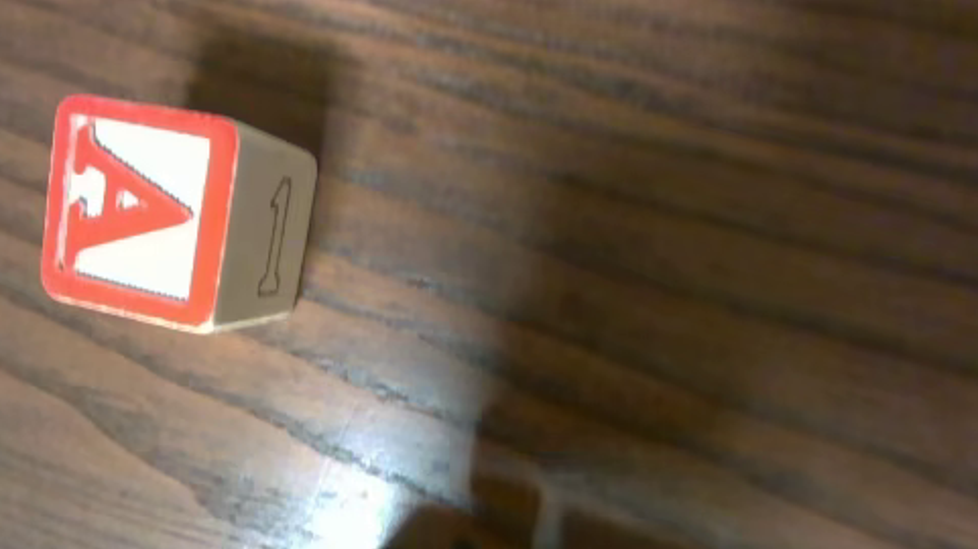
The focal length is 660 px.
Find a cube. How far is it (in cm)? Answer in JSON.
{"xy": [179, 192], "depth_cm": 9.1}
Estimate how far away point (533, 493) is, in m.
0.116
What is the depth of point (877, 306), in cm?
10.0
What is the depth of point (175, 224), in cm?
9.2
